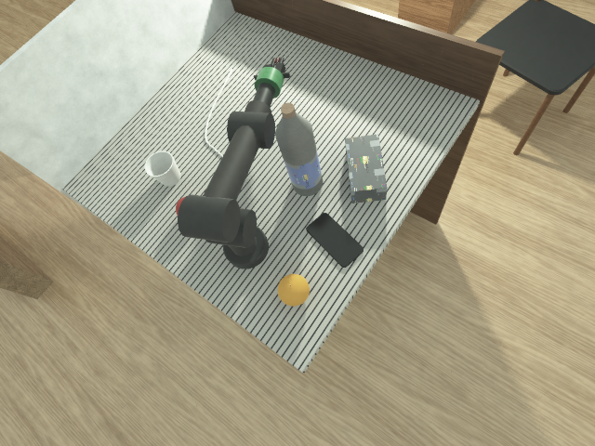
What's the range from the camera to the bottle at (298, 151)? No need to be exact. -> Its depth is about 35 inches.
Range to the box at (365, 169)? No need to be exact. -> Looks like 40 inches.
Is pixel (271, 130) out past 20 inches from the camera? True or false? -> True
Is the phone at (335, 240) nearer to the point the photo was taken from than pixel (343, 361)? True or false? -> True
Find the distance between the cup at (161, 166) and the camera. No need to be exact. -> Looks like 46 inches.
Check which of pixel (312, 190) and pixel (77, 291) is farther from the camera. -> Pixel (77, 291) is the more distant one.
Estimate the distance that separates the bottle at (298, 151) and the box at (365, 169). No need to be exact. -> 8 inches
